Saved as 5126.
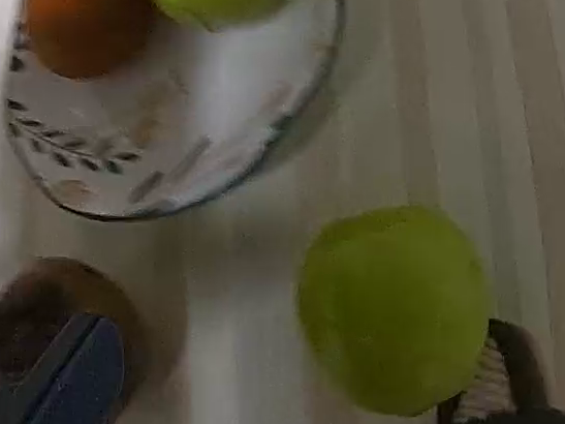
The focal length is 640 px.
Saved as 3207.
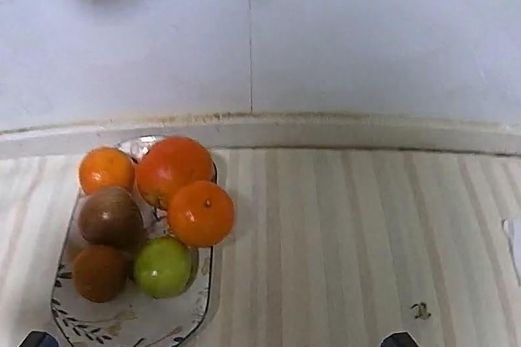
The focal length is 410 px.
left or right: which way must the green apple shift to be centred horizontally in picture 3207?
right
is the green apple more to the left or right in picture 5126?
right
